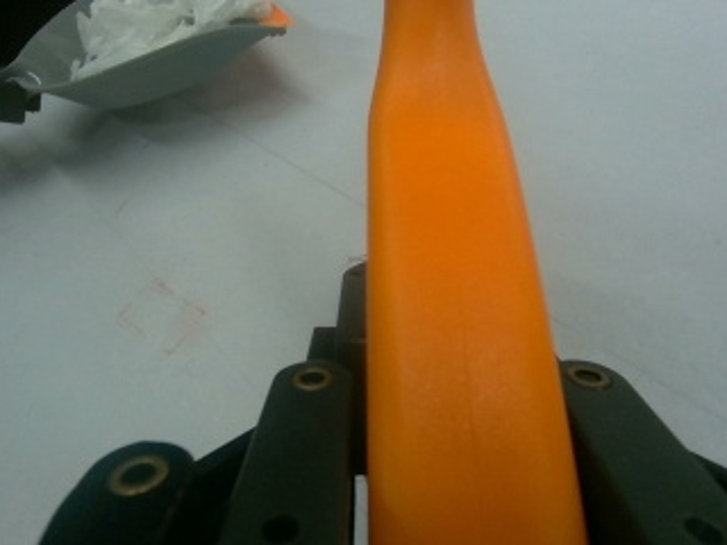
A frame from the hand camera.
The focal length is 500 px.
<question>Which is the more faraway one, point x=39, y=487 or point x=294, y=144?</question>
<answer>point x=294, y=144</answer>
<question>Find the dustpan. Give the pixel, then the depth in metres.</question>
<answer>x=162, y=60, 0.280 m</answer>
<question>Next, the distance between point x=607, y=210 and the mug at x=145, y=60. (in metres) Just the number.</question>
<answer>Not found</answer>
